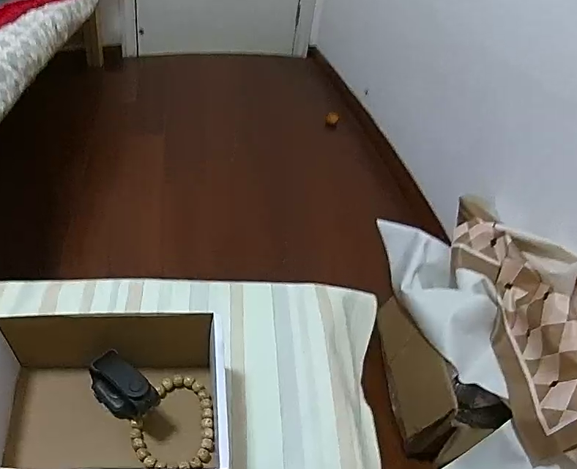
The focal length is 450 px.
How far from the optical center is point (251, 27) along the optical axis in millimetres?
2161

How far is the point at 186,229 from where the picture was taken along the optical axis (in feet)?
3.77

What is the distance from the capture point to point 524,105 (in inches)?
33.25

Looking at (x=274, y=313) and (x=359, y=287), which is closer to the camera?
(x=274, y=313)

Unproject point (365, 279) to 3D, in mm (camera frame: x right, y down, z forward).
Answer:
(192, 107, 1114)

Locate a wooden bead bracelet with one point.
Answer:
(195, 430)

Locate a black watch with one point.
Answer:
[118, 390]

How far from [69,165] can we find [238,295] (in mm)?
1132

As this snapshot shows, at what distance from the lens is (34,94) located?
1736 mm

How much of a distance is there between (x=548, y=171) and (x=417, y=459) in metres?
0.62

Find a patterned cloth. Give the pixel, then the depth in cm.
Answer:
(543, 320), 65.6 cm

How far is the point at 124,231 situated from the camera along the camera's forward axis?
1.11 m

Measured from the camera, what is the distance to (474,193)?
3.456 ft

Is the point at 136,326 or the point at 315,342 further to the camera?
the point at 315,342

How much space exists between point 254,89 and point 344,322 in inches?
64.32

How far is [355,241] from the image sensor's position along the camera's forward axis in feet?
4.00

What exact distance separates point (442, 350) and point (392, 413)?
0.21 meters

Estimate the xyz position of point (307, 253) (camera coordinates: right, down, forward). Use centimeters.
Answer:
(4.9, 4.7, 114.8)

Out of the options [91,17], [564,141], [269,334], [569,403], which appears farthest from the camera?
[91,17]

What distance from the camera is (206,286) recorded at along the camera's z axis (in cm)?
42.8
